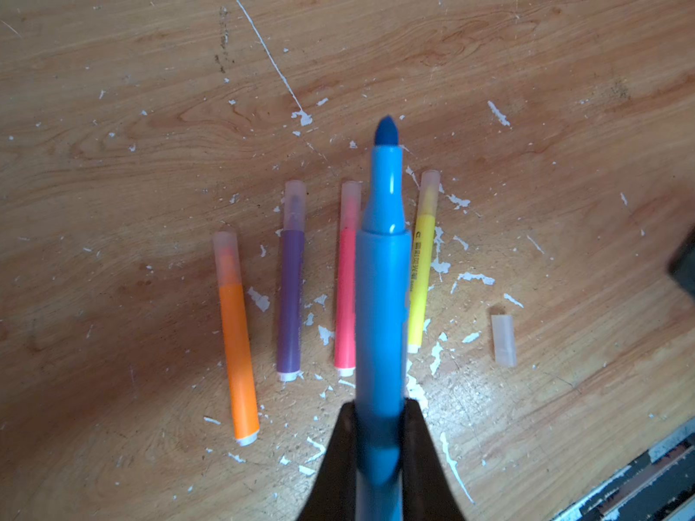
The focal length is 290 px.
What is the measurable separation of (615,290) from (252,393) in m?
0.306

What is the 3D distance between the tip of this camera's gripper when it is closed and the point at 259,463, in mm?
156

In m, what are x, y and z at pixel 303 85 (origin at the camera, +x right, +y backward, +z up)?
(-0.035, -0.246, 0.138)

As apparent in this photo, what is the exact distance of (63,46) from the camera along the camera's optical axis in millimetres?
240

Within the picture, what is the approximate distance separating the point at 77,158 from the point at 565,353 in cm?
40.1

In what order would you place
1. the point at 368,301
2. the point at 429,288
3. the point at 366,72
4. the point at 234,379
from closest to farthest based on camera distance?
the point at 368,301, the point at 234,379, the point at 429,288, the point at 366,72

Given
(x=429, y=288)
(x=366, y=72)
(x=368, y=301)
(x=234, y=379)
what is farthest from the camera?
(x=366, y=72)

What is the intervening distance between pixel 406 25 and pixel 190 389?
0.329 m

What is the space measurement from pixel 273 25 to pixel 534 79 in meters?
0.244

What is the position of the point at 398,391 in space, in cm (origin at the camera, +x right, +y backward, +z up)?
(1.5, -8.2, -3.4)

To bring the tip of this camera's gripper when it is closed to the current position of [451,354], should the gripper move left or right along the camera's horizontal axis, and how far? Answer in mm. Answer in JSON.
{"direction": "right", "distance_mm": 74}

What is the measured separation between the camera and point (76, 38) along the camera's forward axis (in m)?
0.241

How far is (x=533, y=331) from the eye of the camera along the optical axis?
229 millimetres

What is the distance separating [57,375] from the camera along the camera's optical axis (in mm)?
212

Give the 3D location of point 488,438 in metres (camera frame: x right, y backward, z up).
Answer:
(0.108, -0.218, -0.127)

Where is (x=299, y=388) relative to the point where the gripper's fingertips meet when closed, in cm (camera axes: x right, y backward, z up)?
(-4.1, -12.2, -3.8)

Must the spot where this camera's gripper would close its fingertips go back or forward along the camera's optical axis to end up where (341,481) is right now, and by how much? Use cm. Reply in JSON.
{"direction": "back", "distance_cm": 3.1}

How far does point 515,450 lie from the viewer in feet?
0.713

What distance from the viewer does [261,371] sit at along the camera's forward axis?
0.218m

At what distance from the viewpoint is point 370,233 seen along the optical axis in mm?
74

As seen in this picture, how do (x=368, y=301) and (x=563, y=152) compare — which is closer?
(x=368, y=301)

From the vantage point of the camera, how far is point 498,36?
262 millimetres

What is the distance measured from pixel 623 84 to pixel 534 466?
0.345 m

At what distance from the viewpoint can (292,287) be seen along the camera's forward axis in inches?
8.47

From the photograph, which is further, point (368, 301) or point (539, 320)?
point (539, 320)

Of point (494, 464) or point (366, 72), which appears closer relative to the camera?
point (494, 464)

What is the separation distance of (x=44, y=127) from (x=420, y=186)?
281 millimetres
